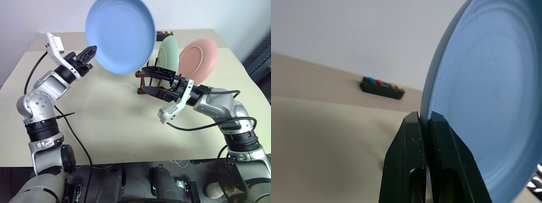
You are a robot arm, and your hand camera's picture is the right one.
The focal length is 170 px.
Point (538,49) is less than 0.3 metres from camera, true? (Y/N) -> Y
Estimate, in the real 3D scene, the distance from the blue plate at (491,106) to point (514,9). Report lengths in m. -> That's roughly 0.083 metres.
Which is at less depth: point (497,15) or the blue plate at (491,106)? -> Going with point (497,15).
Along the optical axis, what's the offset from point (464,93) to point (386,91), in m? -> 0.467 metres, approximately.
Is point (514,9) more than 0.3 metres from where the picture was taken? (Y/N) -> N
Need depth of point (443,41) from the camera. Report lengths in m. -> 0.088 metres, roughly.
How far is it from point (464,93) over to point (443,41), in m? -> About 0.054 metres, straight-line.
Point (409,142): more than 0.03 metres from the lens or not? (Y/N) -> Y
